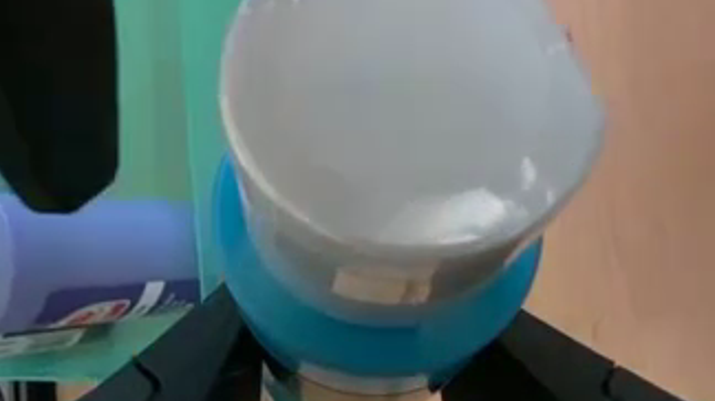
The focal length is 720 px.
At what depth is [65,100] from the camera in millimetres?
61

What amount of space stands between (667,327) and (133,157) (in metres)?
0.271

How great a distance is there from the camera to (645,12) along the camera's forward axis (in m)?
0.255

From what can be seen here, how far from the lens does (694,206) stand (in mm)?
246

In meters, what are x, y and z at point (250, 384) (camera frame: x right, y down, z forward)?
(-0.013, 0.022, 0.085)

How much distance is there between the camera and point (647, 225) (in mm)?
252

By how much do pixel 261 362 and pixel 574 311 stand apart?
0.634ft

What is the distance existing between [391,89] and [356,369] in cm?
2.7

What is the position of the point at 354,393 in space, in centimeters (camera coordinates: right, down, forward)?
(-0.1, 1.9, 7.2)

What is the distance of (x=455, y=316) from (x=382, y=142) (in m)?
0.021

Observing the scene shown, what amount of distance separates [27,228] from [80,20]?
0.183 m

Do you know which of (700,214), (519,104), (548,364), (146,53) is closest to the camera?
(519,104)

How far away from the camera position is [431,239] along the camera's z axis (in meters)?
0.046

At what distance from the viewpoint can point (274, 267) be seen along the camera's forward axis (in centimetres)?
6.0

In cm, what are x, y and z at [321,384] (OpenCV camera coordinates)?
(-0.4, 1.9, 7.3)

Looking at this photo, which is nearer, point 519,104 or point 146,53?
point 519,104

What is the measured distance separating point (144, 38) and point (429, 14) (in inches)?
14.24

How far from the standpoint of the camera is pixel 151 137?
0.377 metres

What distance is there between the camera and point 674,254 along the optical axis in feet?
0.814

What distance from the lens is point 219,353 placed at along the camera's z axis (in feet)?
0.248

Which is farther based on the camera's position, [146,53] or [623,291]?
[146,53]

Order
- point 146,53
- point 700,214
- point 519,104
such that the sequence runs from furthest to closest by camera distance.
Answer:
point 146,53
point 700,214
point 519,104

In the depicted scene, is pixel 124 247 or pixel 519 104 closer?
pixel 519 104
